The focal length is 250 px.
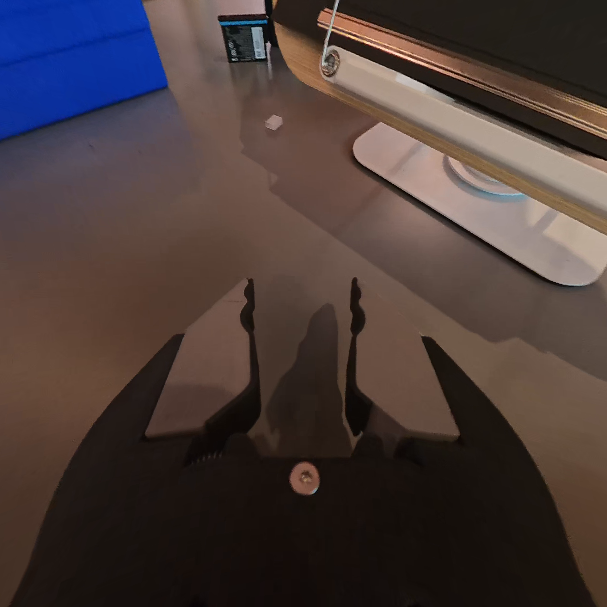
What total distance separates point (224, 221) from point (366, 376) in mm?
188

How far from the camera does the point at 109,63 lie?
26.0 cm

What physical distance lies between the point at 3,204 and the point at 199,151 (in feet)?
0.581

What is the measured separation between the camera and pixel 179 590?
0.037 m

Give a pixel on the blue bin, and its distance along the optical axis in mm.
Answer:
(65, 65), 244 mm

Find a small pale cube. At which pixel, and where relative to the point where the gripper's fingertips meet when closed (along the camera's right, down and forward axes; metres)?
(273, 122), offset (-0.031, -0.174, 0.113)

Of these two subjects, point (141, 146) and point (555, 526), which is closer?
point (555, 526)

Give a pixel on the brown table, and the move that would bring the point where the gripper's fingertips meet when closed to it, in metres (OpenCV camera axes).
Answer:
[164, 229], offset (-0.116, -0.047, 0.060)

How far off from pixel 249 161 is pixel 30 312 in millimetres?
214

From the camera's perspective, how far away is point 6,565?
12.4 cm

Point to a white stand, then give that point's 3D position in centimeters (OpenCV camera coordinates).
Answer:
[476,203], at (14.8, -8.5, 21.7)

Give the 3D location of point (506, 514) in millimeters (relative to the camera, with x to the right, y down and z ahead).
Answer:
(39, 40, 48)

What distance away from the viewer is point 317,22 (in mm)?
154

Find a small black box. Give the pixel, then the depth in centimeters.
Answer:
[244, 41], 31.1 centimeters

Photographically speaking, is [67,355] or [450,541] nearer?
[450,541]

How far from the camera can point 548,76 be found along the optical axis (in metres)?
0.111

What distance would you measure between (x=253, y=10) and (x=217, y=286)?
486mm

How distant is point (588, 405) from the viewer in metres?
0.152

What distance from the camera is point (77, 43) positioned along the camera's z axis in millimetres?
237

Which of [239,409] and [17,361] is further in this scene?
[17,361]

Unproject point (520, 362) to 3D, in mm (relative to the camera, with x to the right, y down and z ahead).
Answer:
(140, 38, 164)

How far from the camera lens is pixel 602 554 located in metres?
0.124
